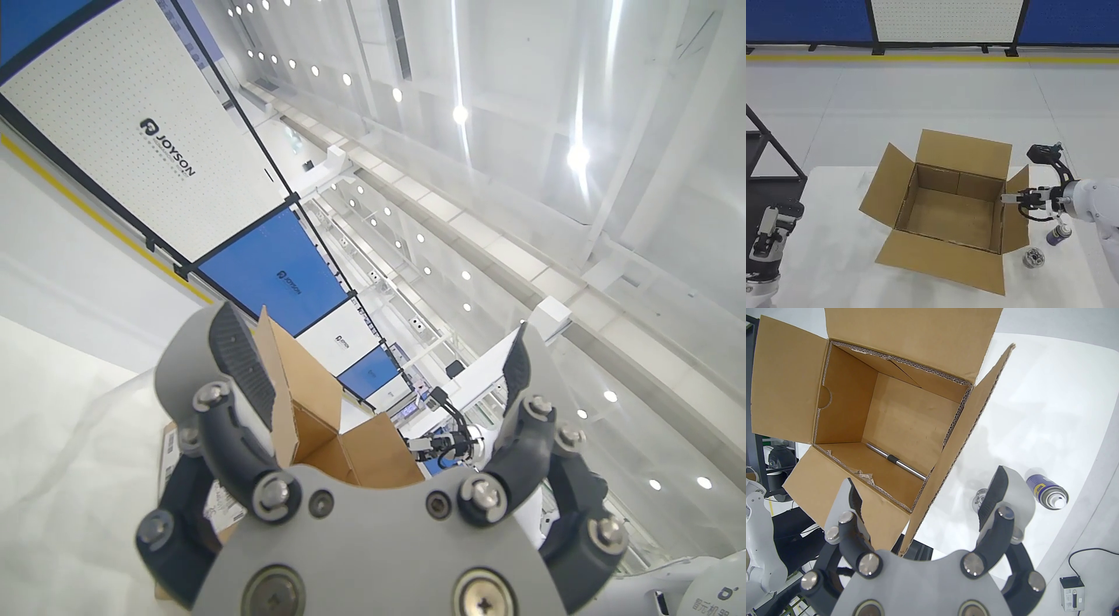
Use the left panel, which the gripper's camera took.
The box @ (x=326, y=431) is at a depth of 2 feet.
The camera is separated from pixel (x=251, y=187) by 7 feet.
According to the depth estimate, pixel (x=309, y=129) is 44 feet from the camera.
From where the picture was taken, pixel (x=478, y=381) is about 26 feet away.
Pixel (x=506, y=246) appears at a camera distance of 30 feet.
